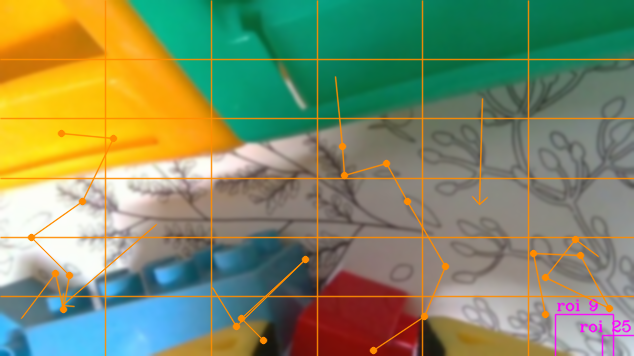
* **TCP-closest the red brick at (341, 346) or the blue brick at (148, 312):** the red brick
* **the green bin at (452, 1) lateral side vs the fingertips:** right
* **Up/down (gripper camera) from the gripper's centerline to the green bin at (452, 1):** up
